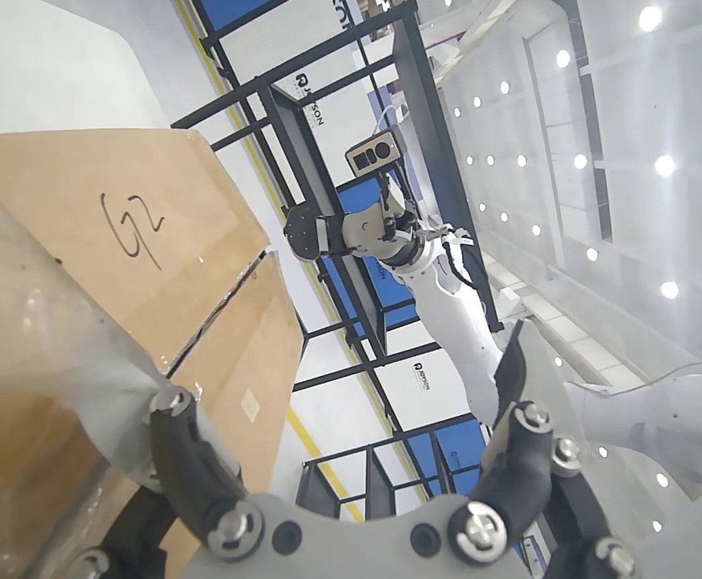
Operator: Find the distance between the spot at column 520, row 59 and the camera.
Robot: About 445 cm
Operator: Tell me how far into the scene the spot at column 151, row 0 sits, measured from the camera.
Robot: About 197 cm
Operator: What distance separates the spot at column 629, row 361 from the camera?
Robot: About 442 cm
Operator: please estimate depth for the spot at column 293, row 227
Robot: About 36 cm
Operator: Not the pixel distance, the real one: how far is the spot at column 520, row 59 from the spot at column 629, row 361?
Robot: About 456 cm
